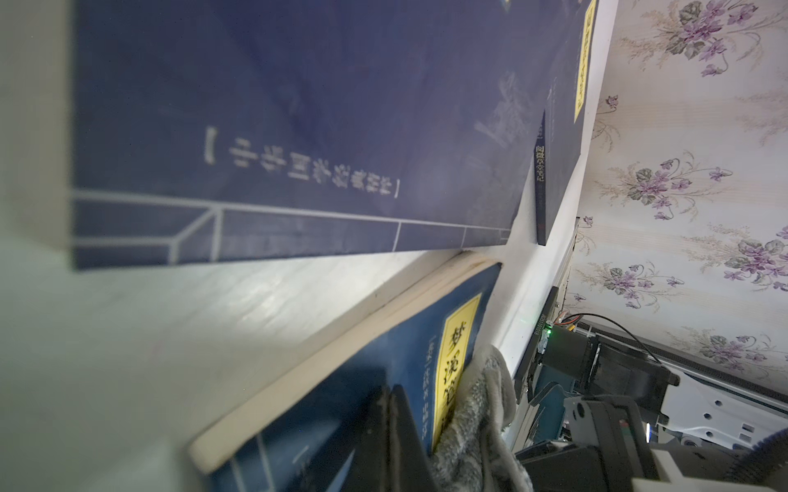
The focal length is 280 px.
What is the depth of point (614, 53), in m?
0.502
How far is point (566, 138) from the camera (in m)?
0.250
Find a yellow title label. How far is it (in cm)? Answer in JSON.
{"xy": [458, 323], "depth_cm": 12.7}
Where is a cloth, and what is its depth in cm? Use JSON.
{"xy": [485, 404], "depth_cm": 16.8}
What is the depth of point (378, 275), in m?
0.081
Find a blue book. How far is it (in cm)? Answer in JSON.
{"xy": [280, 128], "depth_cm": 4.5}
